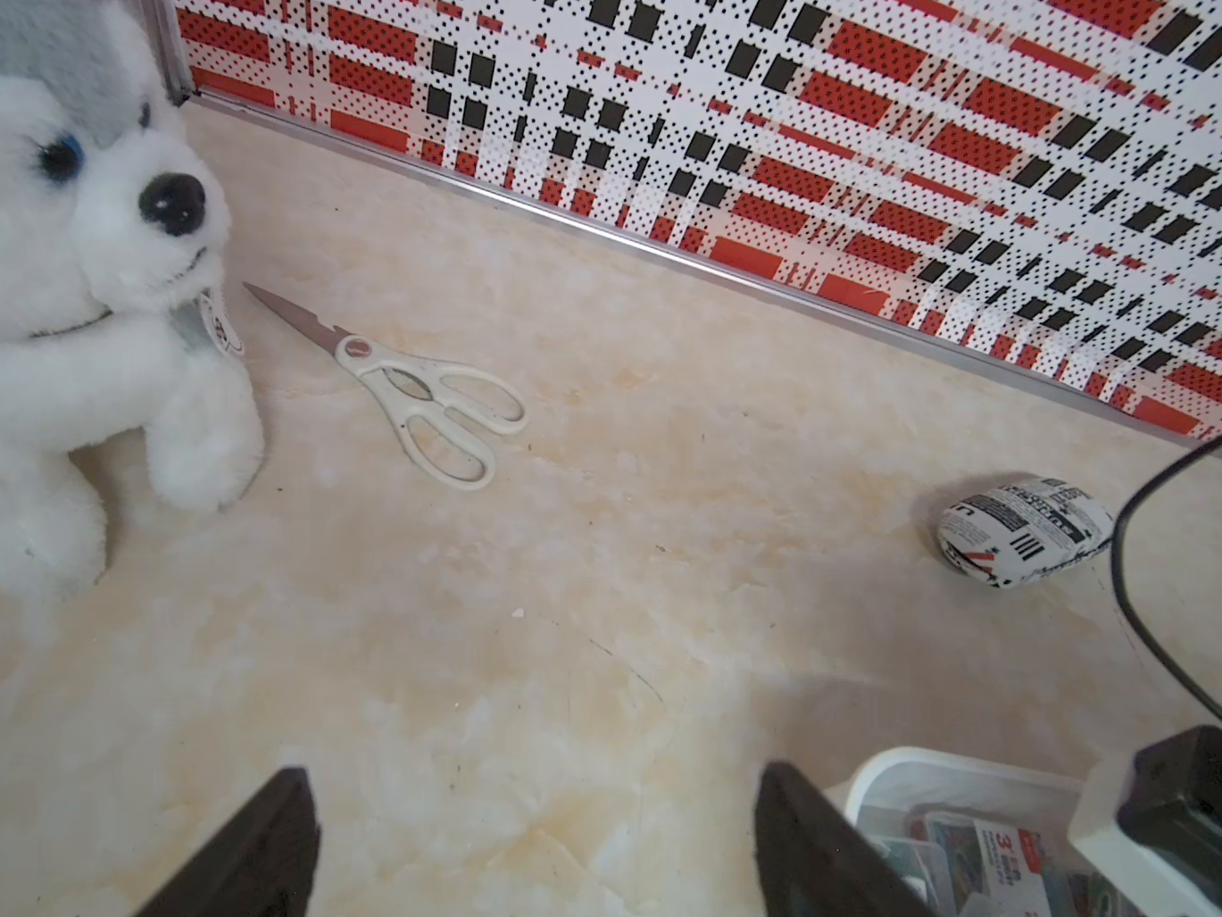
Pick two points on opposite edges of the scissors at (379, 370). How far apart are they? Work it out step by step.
Real span: about 16.1 cm
Edges: (246, 284), (458, 422)
Span in pixels = sqrt((458 - 246)^2 + (422 - 284)^2) = 253 px
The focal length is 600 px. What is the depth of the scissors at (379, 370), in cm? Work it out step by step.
Depth = focal length * real span / span in pixels = 600 * 16.1 / 253 = 38.2 cm
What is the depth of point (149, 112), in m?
0.189
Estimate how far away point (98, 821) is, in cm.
23.4
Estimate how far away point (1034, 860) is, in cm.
29.7
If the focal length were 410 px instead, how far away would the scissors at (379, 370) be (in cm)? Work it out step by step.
Depth = focal length * real span / span in pixels = 410 * 16.1 / 253 = 26.1 cm
